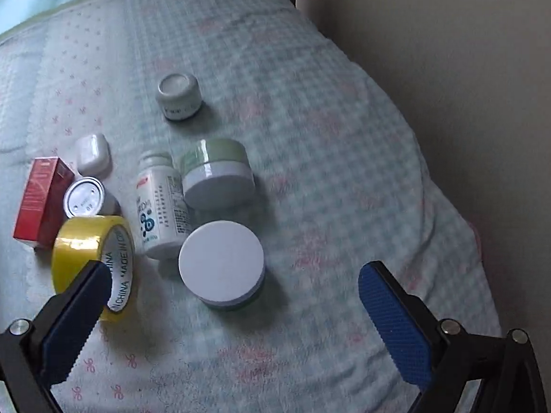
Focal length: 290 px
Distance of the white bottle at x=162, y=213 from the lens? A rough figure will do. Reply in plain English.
That's 26 centimeters.

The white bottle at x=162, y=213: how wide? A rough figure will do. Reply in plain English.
It measures about 5 centimeters.

